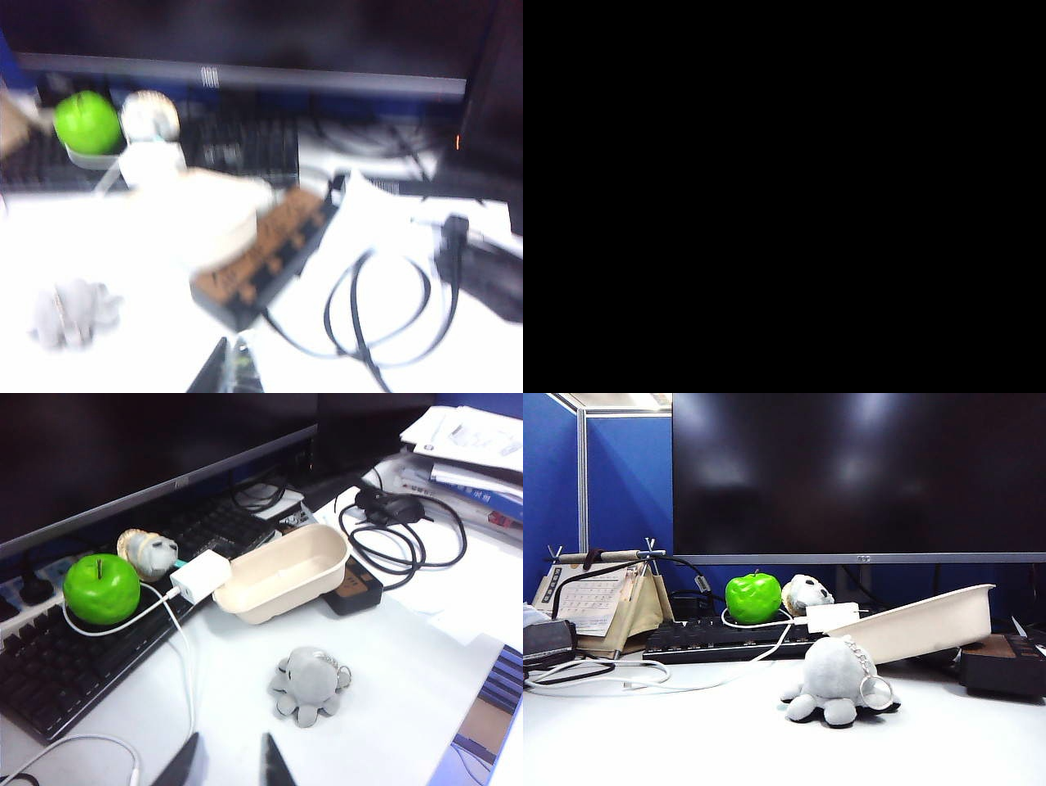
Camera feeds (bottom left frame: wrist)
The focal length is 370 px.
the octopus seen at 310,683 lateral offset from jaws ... 50 mm right
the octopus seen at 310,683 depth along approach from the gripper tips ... 226 mm
